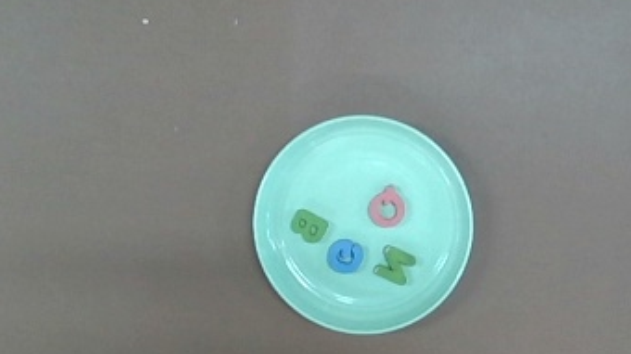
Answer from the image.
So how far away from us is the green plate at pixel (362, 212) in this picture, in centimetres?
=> 66.6 cm
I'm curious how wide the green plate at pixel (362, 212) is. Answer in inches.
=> 7.8 in
